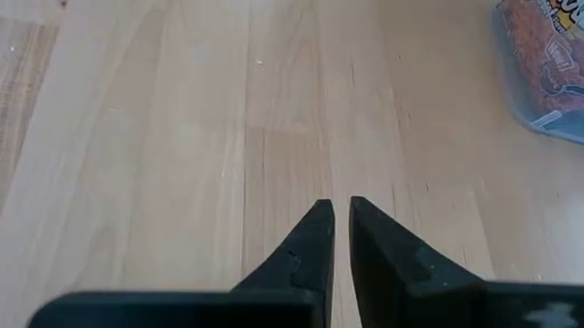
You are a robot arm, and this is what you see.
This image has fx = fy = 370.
Of the two, the spot at pixel (440, 265) and the spot at pixel (470, 75), which is closest to the camera?
[A] the spot at pixel (440, 265)
[B] the spot at pixel (470, 75)
Answer: A
Quick one: the spot at pixel (512, 7) nearer the lens than the spot at pixel (121, 109)?
[A] Yes
[B] No
Answer: B
Looking at this photo, what's the depth of the spot at pixel (439, 147)?
[A] 814mm
[B] 119mm
[C] 429mm
[D] 226mm
Answer: D
